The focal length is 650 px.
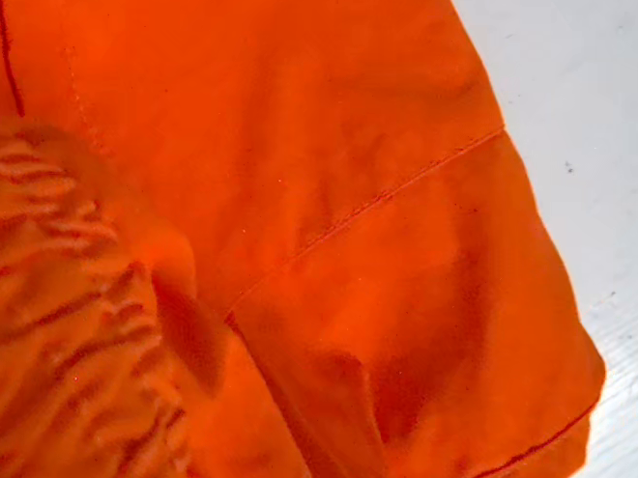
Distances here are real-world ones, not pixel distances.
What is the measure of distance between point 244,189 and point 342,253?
0.107ft

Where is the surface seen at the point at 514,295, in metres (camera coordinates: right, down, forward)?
(0.050, 0.015, 0.218)

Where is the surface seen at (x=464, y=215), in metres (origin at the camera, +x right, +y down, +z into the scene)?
(0.038, -0.007, 0.217)

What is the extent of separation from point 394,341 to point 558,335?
4.7cm

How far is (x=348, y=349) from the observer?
7.84 inches

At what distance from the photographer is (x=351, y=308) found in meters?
0.201

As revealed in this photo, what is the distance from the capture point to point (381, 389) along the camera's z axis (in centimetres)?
20.2

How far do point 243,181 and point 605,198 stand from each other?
0.438ft

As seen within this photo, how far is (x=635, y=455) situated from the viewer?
28.0 cm

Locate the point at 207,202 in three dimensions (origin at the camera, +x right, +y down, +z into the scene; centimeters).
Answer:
(-3.2, -1.0, 18.5)

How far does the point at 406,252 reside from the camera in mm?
209

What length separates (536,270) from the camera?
22.3 cm

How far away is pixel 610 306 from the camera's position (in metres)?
0.270

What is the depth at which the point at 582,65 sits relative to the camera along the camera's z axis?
25.8 centimetres

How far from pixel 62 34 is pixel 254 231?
0.243ft

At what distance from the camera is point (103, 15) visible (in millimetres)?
171
